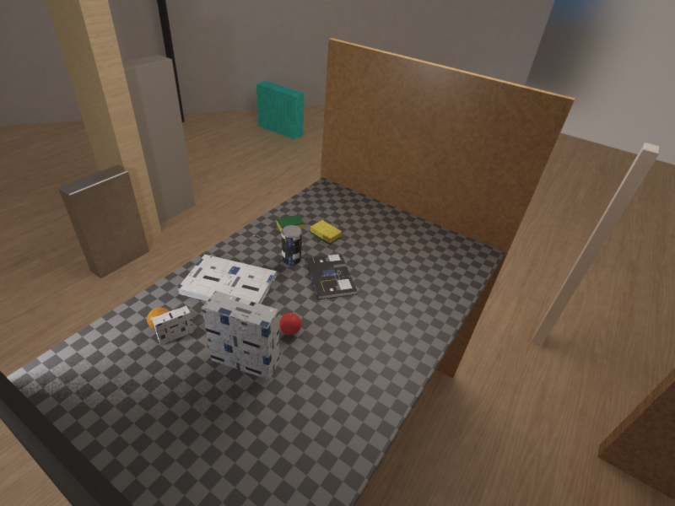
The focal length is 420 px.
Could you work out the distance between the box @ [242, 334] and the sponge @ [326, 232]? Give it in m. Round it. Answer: 0.6
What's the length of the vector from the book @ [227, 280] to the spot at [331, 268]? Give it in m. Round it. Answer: 0.3
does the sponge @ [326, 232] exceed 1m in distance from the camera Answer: yes
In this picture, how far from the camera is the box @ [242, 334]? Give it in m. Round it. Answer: 1.0
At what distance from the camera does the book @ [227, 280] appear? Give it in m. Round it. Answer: 1.3
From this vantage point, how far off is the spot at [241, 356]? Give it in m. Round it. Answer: 1.0
